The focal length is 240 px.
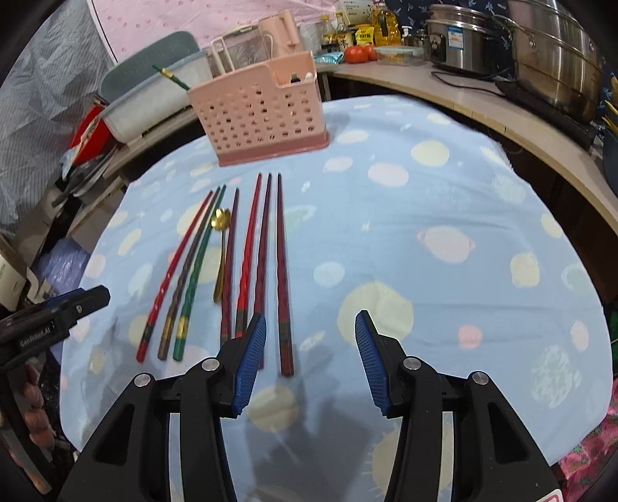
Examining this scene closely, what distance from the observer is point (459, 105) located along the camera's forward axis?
310 mm

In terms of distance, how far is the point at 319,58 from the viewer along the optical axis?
69.8 cm

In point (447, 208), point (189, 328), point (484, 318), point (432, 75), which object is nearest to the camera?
point (484, 318)

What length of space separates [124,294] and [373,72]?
0.784 m

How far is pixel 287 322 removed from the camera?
169mm

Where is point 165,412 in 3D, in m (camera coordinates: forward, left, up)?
(0.061, 0.052, -0.055)

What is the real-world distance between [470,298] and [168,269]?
28.8 cm

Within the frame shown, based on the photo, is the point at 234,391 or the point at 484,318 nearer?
the point at 234,391

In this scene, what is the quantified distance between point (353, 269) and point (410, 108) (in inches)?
15.92

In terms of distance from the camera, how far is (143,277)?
0.238 m

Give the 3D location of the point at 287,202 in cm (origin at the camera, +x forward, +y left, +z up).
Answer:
(25.6, 2.5, 6.3)

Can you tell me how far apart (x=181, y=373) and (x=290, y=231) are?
0.162m

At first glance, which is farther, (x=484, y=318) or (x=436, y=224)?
(x=436, y=224)

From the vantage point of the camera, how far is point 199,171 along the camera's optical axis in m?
0.371

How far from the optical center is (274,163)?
0.320 meters

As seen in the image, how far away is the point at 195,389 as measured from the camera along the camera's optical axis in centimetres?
6.1

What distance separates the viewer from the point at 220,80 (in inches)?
9.27

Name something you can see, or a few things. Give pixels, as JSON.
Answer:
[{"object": "pink kettle", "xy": [278, 30]}]
